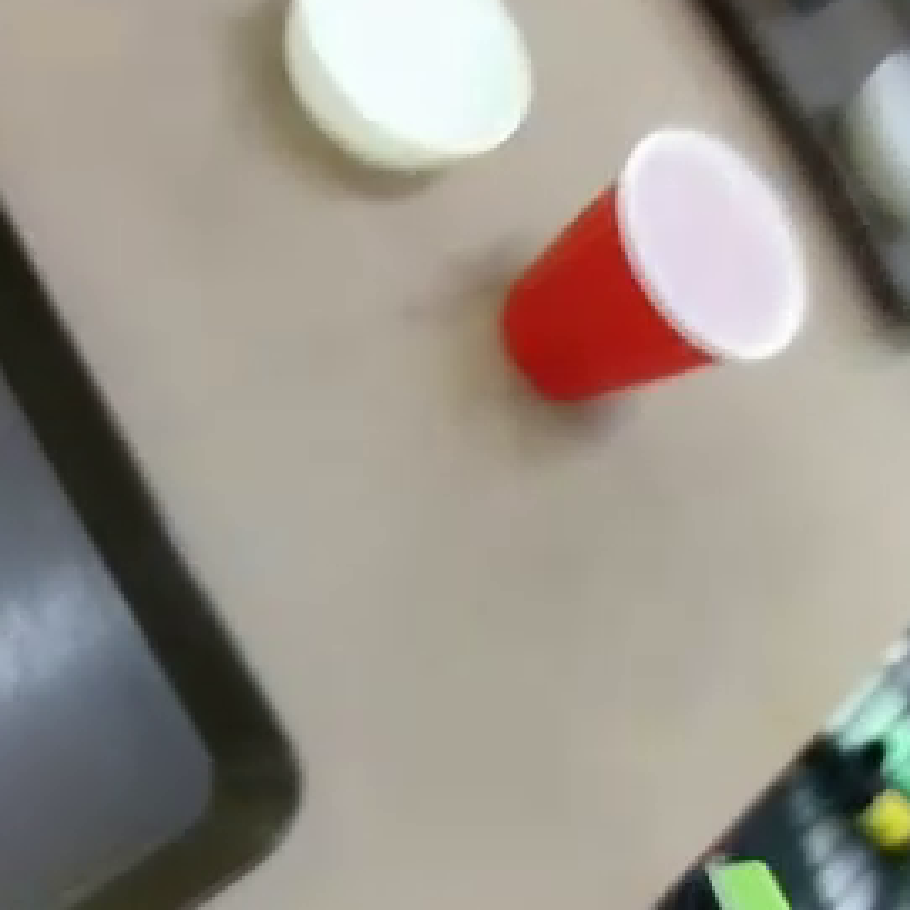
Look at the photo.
Input: Teleop here, how wide is the red cup at <679, 273> so I can set the jaws? I need it in centimetres.
Output: 8.4 cm.
